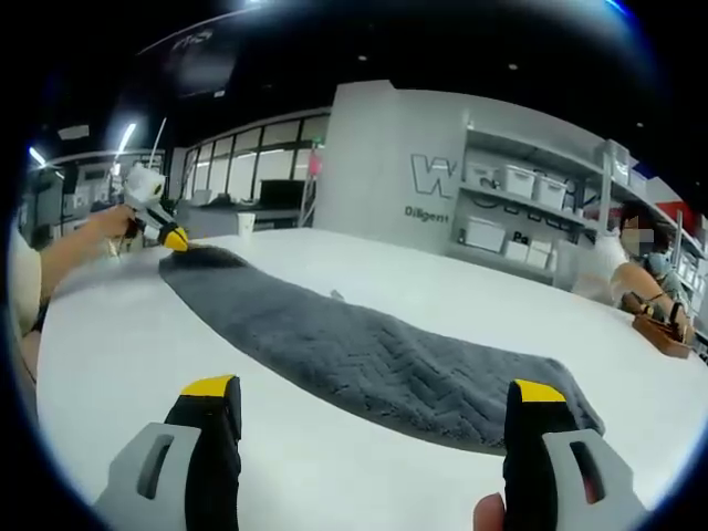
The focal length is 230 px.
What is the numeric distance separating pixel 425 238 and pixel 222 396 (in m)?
2.672

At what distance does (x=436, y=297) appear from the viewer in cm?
47.0

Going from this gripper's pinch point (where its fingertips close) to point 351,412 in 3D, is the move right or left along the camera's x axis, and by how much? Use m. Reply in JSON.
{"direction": "left", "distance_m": 0.024}

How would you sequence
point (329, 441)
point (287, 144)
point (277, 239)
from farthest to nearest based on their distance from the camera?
1. point (287, 144)
2. point (277, 239)
3. point (329, 441)

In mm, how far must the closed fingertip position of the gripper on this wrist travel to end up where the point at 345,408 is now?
75

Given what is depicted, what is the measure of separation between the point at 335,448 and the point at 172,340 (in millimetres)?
214

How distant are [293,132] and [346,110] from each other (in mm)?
1482

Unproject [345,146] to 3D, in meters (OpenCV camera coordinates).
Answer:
(-0.257, -1.595, 2.573)

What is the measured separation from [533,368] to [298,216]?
2.946m

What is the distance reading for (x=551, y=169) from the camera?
1.805 m

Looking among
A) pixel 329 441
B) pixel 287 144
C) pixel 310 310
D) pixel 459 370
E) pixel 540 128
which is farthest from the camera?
pixel 287 144

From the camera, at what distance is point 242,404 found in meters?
0.150

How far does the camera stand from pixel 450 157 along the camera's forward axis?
89.96 inches

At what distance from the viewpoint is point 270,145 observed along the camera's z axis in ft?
11.941

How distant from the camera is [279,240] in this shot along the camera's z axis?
2.647 feet

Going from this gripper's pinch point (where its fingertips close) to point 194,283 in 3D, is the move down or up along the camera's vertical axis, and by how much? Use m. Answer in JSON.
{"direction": "up", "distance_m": 0.042}

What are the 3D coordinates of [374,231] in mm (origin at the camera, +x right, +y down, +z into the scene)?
(95, -524, 2763)

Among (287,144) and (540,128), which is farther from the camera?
(287,144)

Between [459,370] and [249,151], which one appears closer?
[459,370]

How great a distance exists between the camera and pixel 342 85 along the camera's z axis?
235.6 centimetres

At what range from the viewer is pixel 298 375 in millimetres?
195

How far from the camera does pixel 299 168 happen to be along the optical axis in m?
3.523

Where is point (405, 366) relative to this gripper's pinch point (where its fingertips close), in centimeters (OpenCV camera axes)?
(2.7, 3.5, 9.0)

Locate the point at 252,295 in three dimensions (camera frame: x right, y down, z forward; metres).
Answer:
(-0.169, 0.030, 0.319)

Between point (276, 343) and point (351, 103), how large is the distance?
3144 mm

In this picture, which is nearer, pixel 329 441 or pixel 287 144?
pixel 329 441

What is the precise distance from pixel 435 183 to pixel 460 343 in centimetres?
251.6
